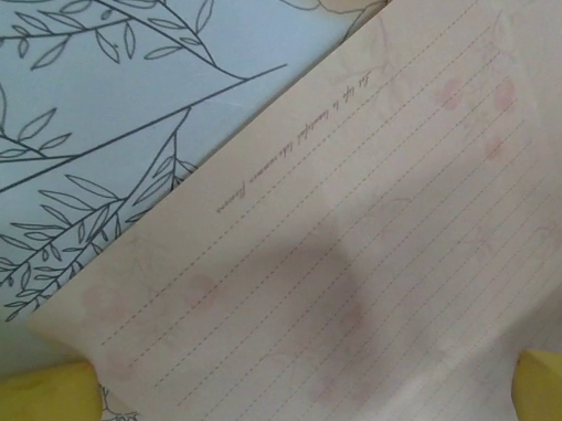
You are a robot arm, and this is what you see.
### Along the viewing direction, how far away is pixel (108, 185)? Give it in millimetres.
88 mm

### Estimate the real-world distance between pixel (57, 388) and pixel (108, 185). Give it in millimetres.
40 mm

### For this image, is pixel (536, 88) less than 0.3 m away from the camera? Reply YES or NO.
YES

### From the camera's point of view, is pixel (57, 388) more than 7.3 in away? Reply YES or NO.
NO

